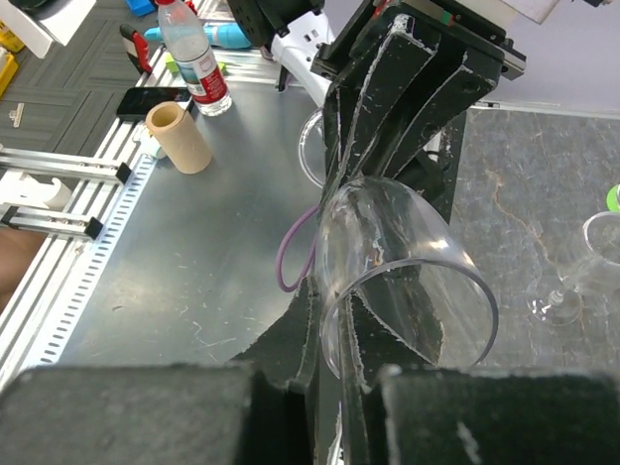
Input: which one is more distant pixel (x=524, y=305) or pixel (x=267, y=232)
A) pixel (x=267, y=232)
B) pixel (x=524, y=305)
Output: A
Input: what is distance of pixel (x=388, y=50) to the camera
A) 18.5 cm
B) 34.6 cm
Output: A
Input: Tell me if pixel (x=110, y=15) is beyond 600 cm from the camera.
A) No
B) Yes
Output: A
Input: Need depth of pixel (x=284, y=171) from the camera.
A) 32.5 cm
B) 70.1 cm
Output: B
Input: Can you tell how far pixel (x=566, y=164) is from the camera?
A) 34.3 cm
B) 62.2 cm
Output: B
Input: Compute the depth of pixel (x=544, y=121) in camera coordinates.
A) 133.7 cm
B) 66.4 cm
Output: B
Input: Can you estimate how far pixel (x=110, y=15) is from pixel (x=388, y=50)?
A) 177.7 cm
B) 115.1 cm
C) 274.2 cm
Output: C
